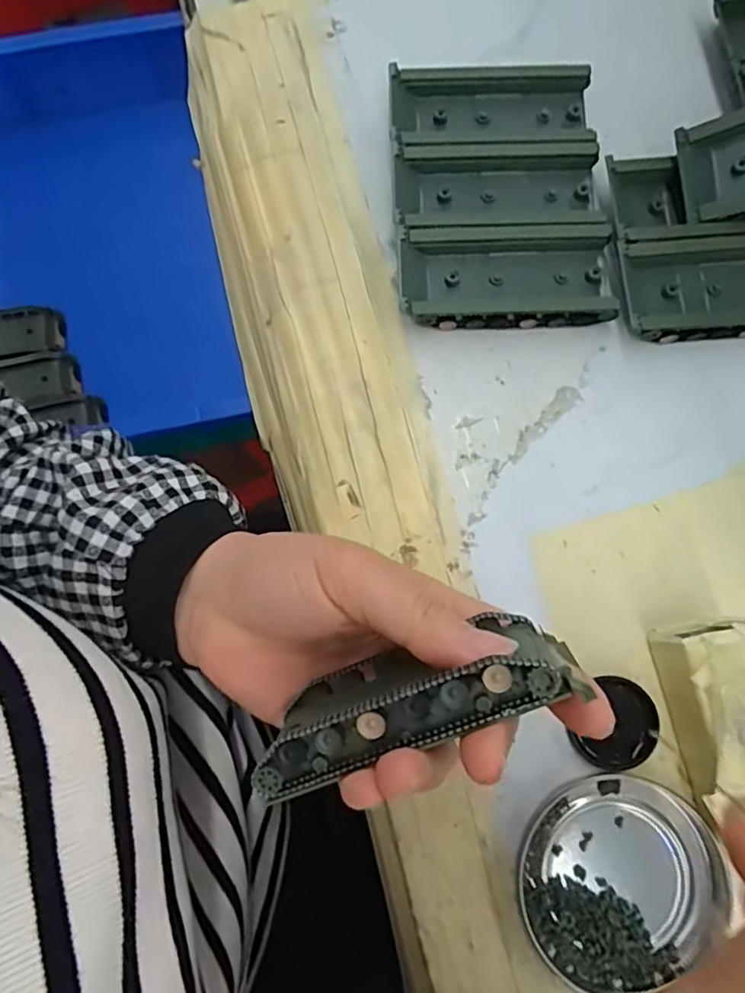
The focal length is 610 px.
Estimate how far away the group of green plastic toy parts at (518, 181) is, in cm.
29.2
